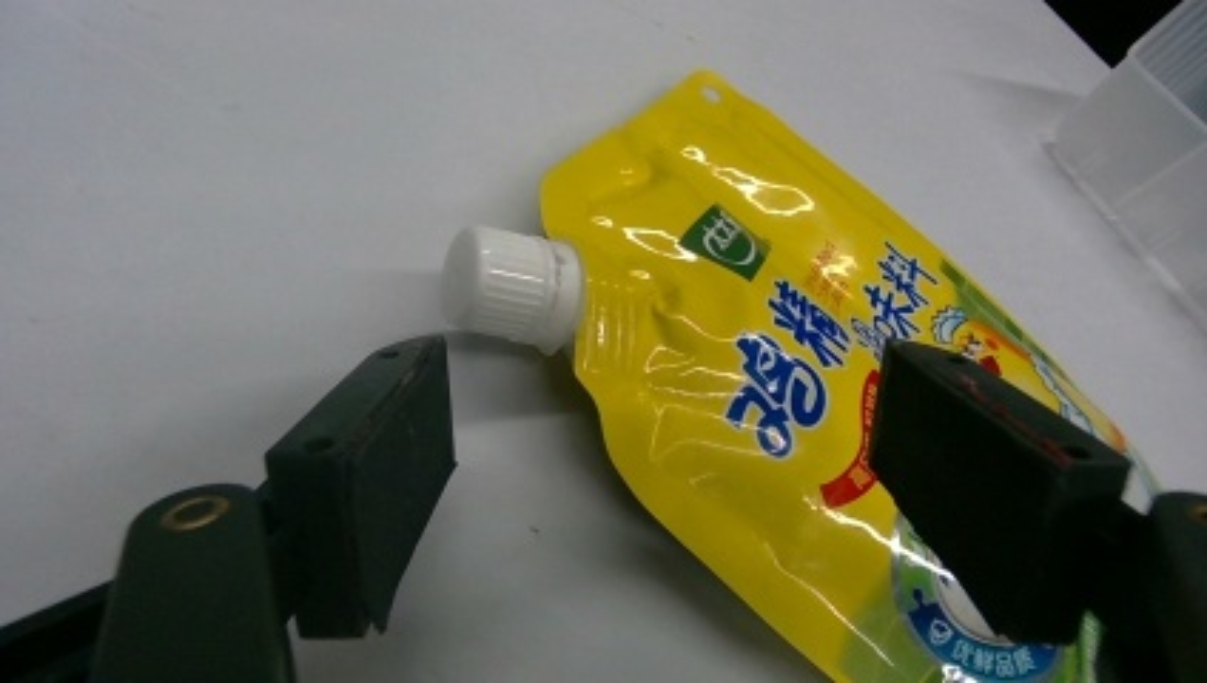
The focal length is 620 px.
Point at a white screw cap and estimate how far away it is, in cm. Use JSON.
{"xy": [499, 286], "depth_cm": 12.1}
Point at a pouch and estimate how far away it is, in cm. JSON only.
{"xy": [741, 354], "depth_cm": 13.2}
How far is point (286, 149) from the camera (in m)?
0.14
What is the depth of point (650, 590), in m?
0.12
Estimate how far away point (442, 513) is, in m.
0.11
